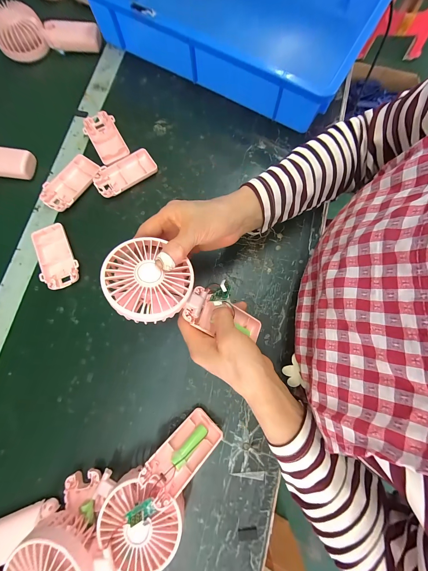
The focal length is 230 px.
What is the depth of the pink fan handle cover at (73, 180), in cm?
35.9
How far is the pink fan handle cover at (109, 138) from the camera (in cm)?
37.5
